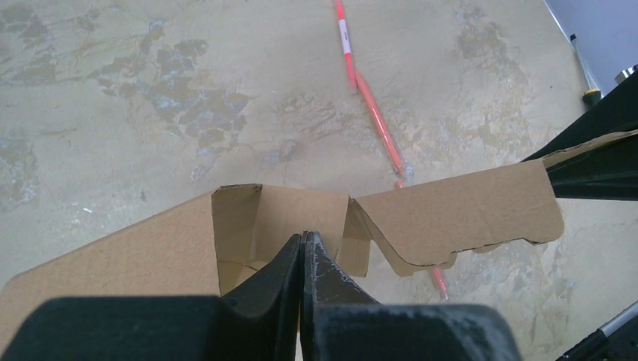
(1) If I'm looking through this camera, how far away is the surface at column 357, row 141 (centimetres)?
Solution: 39.4 centimetres.
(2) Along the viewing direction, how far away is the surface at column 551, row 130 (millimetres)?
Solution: 450 millimetres.
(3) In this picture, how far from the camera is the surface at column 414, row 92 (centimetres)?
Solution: 42.3 centimetres.
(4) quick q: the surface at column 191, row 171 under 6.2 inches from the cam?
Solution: Nope.
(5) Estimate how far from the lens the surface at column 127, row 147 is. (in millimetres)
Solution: 345 millimetres.
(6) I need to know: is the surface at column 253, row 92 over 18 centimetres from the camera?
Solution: Yep.
